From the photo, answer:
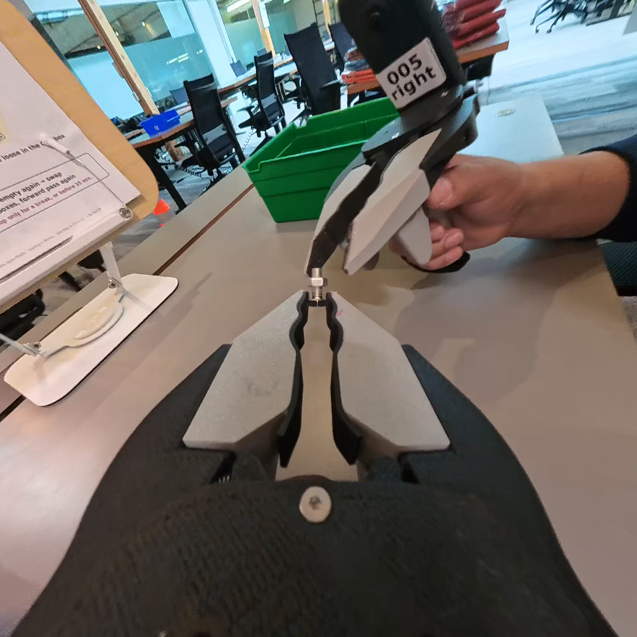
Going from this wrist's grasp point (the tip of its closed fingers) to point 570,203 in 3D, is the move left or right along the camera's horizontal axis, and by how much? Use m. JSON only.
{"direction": "right", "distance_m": 0.216}

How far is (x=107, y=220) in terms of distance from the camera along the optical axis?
298 mm

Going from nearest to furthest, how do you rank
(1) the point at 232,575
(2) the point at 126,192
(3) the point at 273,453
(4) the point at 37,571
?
1. (1) the point at 232,575
2. (3) the point at 273,453
3. (4) the point at 37,571
4. (2) the point at 126,192

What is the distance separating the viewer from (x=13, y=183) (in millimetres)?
258

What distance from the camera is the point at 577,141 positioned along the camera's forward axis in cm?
186.6

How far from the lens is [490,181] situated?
0.19 meters

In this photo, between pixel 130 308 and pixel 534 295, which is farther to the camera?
pixel 130 308

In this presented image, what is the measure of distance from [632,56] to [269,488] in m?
4.82

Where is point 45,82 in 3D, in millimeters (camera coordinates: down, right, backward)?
(-245, -284, -278)

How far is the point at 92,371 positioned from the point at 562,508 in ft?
1.50

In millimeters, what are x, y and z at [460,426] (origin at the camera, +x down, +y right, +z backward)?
(28, 36, -68)

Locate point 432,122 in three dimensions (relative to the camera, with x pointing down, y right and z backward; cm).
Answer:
(-12.0, 7.0, -16.3)

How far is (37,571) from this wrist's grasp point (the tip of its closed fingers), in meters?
0.29

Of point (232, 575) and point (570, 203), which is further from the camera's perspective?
point (570, 203)

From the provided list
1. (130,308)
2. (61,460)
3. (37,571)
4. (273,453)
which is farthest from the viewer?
(130,308)

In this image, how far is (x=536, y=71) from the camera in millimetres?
3097

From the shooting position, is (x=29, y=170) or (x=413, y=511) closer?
(x=413, y=511)

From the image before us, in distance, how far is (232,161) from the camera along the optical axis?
3.38 metres

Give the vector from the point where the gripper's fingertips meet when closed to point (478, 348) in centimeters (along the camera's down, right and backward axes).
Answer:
(3.9, 13.1, -6.5)

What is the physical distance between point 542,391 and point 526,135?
48.3 cm

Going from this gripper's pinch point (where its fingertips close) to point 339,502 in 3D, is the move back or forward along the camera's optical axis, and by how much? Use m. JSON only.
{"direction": "back", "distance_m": 0.102}

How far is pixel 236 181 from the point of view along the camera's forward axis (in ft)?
2.38

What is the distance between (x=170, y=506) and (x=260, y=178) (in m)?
0.44

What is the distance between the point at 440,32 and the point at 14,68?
0.39 metres

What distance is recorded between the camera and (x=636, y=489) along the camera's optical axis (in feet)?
0.46

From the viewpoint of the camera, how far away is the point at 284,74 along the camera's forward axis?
11.721ft

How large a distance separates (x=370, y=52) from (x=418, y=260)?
0.467 ft
